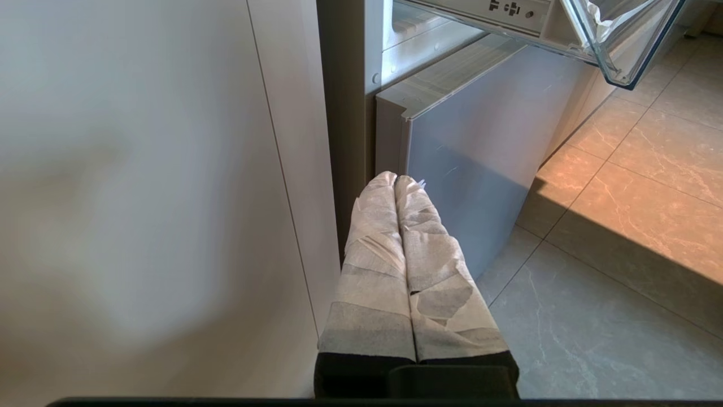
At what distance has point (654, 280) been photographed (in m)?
1.104

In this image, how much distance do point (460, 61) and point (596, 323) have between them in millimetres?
934

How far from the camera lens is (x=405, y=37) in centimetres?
40.2

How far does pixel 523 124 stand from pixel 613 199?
0.952m

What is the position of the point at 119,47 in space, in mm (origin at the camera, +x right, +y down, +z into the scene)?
(-145, -100, 230)

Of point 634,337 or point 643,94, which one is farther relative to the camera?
point 643,94

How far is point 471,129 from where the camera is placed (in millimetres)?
480

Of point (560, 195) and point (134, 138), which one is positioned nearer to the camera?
point (134, 138)

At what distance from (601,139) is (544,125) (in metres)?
1.050

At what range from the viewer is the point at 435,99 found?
1.273ft

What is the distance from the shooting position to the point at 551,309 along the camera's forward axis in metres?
1.053

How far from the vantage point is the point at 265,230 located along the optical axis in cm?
42.0

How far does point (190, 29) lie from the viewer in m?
0.254

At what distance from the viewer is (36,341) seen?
29.3cm

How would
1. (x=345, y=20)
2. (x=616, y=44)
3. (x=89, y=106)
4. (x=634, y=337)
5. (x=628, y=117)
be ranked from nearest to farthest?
1. (x=89, y=106)
2. (x=616, y=44)
3. (x=345, y=20)
4. (x=634, y=337)
5. (x=628, y=117)

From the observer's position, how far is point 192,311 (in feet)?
1.318

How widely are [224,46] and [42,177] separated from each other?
0.149 m

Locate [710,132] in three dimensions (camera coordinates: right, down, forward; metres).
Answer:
(1.535, -0.332, 1.567)

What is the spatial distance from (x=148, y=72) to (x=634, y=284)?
4.384 feet

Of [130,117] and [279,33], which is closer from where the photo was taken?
[130,117]

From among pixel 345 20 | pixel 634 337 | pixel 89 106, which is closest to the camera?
pixel 89 106

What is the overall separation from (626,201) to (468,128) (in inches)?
46.92

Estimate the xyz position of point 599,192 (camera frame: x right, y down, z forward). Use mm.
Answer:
(906, -64, 1350)
